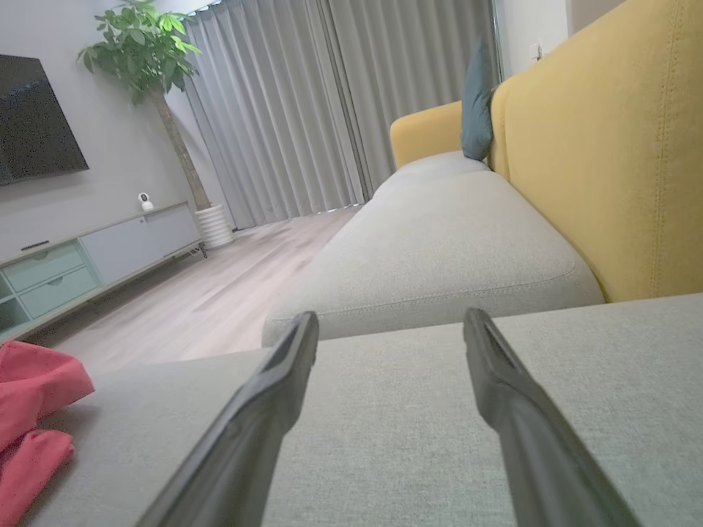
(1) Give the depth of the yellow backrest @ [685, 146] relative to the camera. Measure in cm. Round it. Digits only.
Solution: 35
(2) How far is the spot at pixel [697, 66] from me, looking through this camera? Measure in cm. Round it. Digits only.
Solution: 32
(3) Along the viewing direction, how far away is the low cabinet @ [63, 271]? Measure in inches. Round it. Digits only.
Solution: 84
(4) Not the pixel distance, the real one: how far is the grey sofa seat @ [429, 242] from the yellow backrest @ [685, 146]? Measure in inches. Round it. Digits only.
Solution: 15
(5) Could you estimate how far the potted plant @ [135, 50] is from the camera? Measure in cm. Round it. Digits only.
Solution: 305
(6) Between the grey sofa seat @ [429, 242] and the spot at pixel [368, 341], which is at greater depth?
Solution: grey sofa seat @ [429, 242]
